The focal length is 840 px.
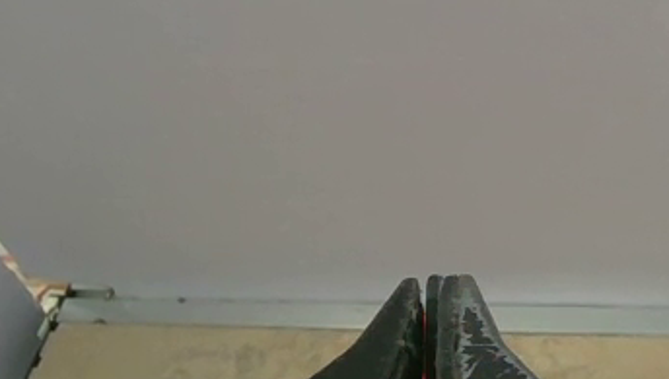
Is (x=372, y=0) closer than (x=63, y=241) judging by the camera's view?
Yes

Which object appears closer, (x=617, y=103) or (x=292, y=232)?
(x=617, y=103)

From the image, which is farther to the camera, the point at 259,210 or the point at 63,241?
the point at 63,241

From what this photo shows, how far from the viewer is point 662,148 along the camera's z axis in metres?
0.452

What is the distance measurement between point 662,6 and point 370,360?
33.6 centimetres

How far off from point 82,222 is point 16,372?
0.401 ft

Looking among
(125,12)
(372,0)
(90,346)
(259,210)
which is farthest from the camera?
(90,346)

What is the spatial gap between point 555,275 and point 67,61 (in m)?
0.330

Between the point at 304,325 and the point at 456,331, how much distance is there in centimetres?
50.1

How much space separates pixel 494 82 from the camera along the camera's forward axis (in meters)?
0.441

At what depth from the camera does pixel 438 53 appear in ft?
1.430

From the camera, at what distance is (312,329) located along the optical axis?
0.604 m

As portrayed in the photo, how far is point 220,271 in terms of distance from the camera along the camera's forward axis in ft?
2.062

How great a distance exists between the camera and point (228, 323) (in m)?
0.625

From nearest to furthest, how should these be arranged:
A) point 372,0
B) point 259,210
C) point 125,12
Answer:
point 372,0 < point 125,12 < point 259,210

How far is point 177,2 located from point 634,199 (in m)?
0.284

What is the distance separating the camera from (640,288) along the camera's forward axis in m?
0.550

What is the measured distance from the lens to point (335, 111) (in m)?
0.483

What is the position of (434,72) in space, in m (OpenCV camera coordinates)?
(0.055, -0.063, 0.446)

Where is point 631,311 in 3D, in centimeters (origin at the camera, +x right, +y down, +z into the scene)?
(20.4, 8.5, 55.3)

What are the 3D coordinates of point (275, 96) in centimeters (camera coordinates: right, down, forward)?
(-3.1, -5.3, 48.4)

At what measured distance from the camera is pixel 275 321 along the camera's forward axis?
617 mm

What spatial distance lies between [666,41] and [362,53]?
0.158m
